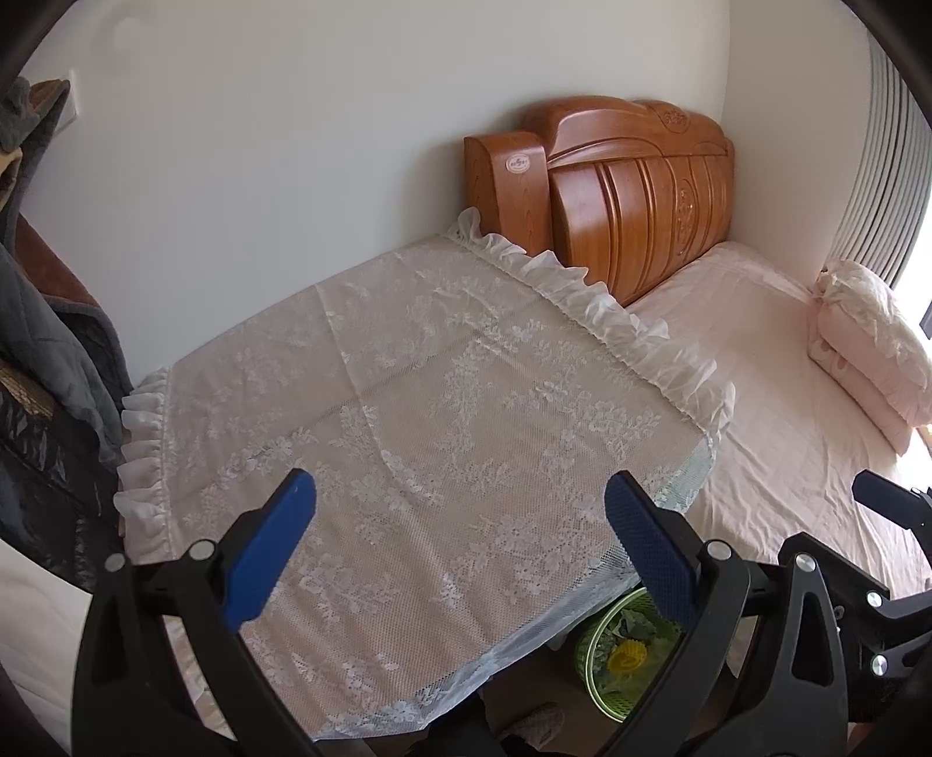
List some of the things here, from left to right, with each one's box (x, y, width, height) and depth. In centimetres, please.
1. white lace tablecloth: [116, 211, 617, 527], 38.5 cm
2. brown wooden headboard: [464, 96, 270, 209], 72.2 cm

